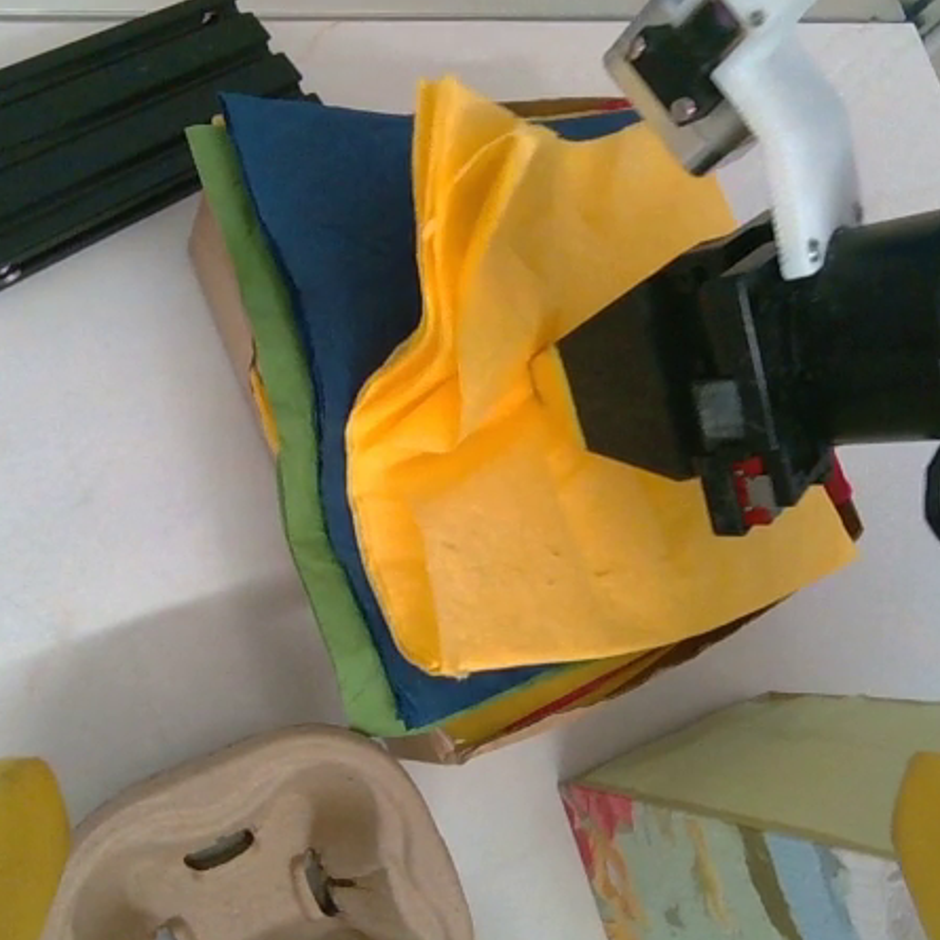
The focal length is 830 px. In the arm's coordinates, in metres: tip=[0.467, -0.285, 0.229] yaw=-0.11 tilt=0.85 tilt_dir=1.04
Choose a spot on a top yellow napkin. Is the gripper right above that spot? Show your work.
Top yellow napkin: at (569, 533)
Going straight down, the gripper lands at: (246, 776)
Offset right in the picture ≈ 0.091 m
Offset up in the picture ≈ 0.070 m
Picture right, in the arm's axes = (cos(yaw), sin(yaw)) = (cos(-0.11), sin(-0.11)) = (0.994, -0.110)
Picture up, in the arm's axes = (-sin(yaw), cos(yaw)) = (0.110, 0.994)
Move = offset right × picture right + offset up × picture up = 0.091 × (0.994, -0.110) + 0.070 × (0.110, 0.994) = (0.098, 0.060) m
Goal = tip + move = (0.467, -0.285) + (0.098, 0.060) = (0.565, -0.225) m
Distance to move = √(0.098² + 0.060²) = 0.115 m
Lined up (within 0.02 m)? 0.115 ≥ 0.02, so no
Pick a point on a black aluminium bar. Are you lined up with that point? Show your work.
Black aluminium bar: at (64, 132)
Going straight down, the gripper lands at: (246, 776)
Offset right in the picture ≈ -0.071 m
Offset up in the picture ≈ 0.211 m
Picture right, in the arm's axes = (cos(yaw), sin(yaw)) = (cos(-0.11), sin(-0.11)) = (0.994, -0.110)
Picture up, in the arm's axes = (-sin(yaw), cos(yaw)) = (0.110, 0.994)
Move = offset right × picture right + offset up × picture up = -0.071 × (0.994, -0.110) + 0.211 × (0.110, 0.994) = (-0.047, 0.218) m
Goal = tip + move = (0.467, -0.285) + (-0.047, 0.218) = (0.420, -0.067) m
Distance to move = √((-0.047)² + 0.218²) = 0.223 m
Lined up (within 0.02 m)? 0.223 ≥ 0.02, so no
